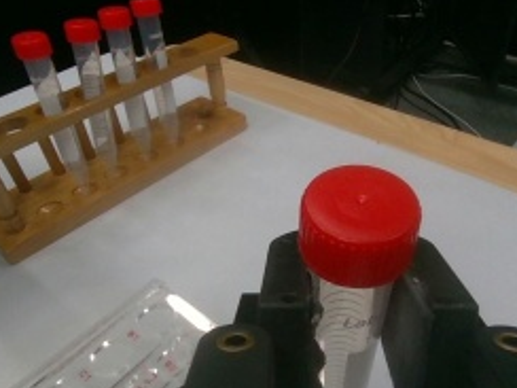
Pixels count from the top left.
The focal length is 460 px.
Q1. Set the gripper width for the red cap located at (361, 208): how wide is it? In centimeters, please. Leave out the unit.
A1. 1.8

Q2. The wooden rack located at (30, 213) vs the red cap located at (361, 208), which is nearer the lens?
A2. red cap

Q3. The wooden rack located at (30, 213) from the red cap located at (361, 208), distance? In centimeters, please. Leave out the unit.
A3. 35.2

